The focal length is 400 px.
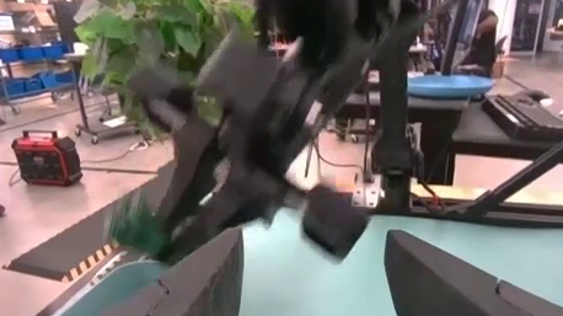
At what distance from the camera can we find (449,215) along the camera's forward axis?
725 mm

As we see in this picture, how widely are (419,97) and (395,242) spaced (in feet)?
3.836

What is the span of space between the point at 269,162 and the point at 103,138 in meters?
4.608

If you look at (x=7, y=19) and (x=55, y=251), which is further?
(x=7, y=19)

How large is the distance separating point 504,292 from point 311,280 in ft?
1.744

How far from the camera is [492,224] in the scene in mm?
707

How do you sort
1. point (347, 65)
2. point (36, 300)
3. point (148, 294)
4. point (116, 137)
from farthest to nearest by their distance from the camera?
point (116, 137) > point (36, 300) > point (347, 65) > point (148, 294)

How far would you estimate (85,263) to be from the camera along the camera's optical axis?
2121 mm

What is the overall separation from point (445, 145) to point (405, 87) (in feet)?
2.179

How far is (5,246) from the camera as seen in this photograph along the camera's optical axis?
2.327 m

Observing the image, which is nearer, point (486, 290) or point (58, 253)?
point (486, 290)

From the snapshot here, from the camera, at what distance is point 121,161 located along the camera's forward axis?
368.6 cm

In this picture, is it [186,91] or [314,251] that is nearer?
[186,91]

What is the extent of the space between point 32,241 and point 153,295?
279.2 centimetres

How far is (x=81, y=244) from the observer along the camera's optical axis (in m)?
2.317

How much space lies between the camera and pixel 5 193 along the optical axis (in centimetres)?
310.8

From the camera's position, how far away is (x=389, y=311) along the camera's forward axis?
507 millimetres

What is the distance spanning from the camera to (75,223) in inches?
101.63

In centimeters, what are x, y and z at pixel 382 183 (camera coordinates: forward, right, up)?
(75.3, 19.2, -4.9)

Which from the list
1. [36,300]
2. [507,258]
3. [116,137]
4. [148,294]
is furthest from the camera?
[116,137]

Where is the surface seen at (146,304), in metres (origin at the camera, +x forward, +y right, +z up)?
(0.063, -0.022, -0.024)

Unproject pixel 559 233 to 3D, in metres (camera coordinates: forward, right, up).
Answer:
(0.669, 0.475, -0.128)

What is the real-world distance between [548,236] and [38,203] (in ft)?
10.453
